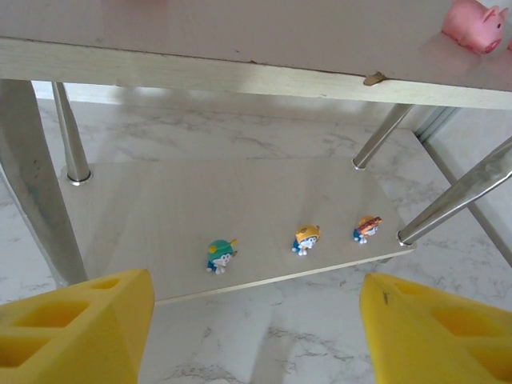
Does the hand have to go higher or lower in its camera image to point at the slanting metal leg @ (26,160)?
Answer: Up.
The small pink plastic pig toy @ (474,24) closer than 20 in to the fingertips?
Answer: Yes.
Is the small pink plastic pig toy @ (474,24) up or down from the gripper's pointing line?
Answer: Up.
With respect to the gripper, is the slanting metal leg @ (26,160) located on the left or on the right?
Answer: Left.
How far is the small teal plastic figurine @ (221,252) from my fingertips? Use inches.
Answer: Roughly 10.0 in.
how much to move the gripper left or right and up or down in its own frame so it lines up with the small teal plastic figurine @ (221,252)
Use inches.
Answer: Left by 1.6 in and down by 6.1 in.
